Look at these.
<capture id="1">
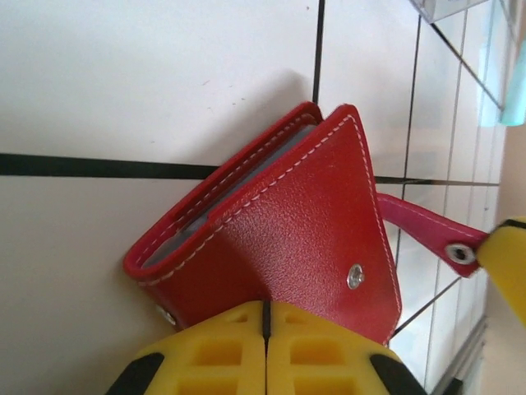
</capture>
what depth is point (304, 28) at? approx. 113 mm
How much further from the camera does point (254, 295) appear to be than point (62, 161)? approx. 23 mm
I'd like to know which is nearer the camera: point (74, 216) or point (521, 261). point (74, 216)
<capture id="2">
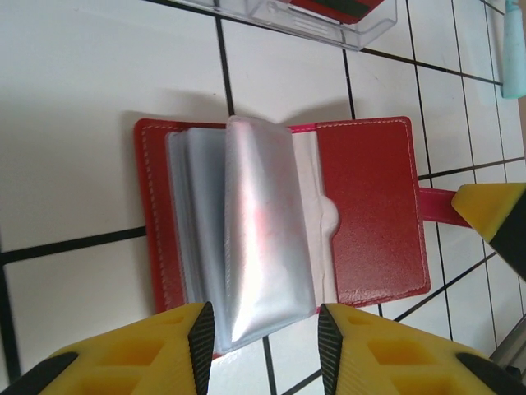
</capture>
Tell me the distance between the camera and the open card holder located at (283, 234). approx. 152 mm
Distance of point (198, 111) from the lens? approx. 151 mm
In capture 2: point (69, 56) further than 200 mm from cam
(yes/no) no
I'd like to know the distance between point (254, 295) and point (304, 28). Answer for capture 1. approx. 91 mm
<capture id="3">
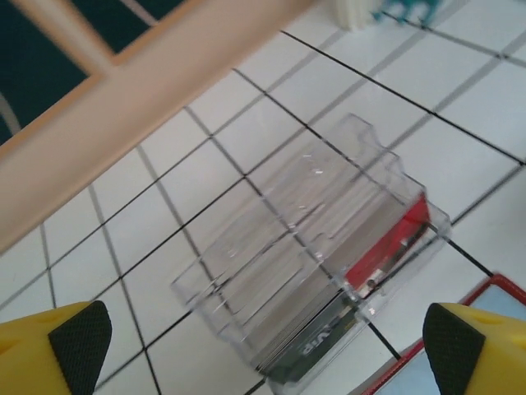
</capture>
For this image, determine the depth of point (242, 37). approx. 526 mm
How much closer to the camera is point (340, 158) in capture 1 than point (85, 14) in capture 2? 28 mm
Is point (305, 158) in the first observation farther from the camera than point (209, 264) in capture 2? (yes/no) no
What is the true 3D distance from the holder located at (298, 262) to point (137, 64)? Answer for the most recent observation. approx. 371 mm
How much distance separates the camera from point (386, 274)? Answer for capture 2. approx. 187 mm
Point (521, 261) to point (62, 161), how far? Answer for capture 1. approx. 131 mm
